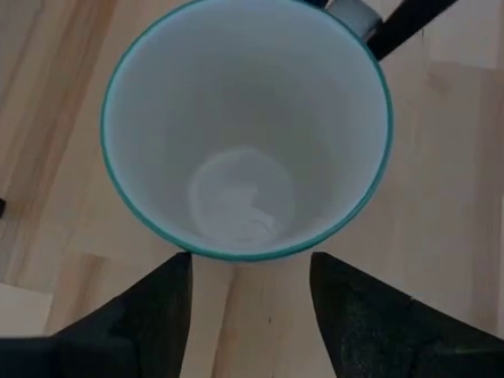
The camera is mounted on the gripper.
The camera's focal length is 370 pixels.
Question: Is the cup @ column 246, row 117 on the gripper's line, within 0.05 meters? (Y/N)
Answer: Y

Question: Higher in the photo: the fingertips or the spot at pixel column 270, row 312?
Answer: the fingertips

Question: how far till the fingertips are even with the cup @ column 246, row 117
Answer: 7.5 centimeters

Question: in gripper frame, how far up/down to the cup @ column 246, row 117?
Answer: up: 3.7 centimeters

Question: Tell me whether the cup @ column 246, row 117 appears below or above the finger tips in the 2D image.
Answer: above

